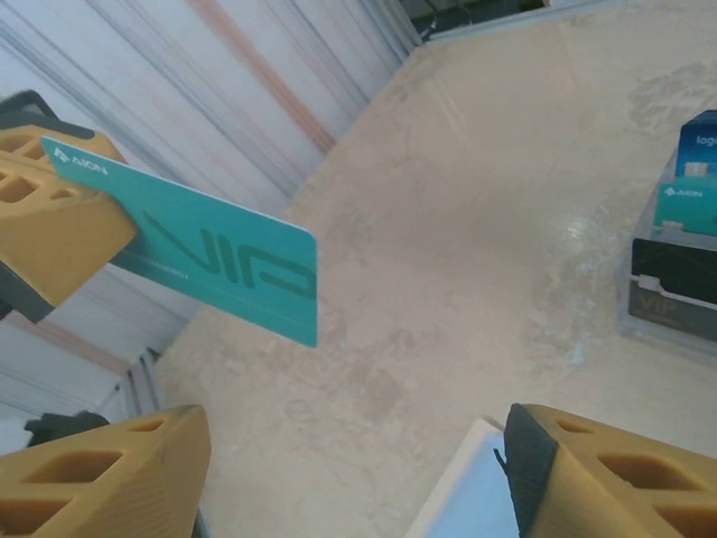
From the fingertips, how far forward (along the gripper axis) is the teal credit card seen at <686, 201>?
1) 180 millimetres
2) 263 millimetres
1
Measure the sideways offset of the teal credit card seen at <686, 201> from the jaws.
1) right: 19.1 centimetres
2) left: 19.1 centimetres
1
